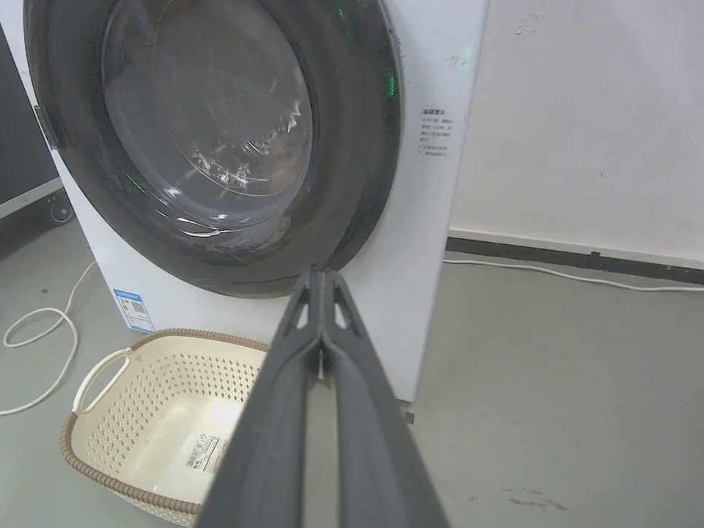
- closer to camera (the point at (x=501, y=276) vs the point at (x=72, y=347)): The point at (x=72, y=347).
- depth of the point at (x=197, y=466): 20.9 inches.
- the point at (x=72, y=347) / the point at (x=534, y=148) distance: 44.2 inches.
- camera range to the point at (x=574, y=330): 31.7 inches.
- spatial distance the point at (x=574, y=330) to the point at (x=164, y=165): 33.7 inches.
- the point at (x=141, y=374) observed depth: 21.6 inches.
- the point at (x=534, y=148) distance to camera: 33.5 inches.
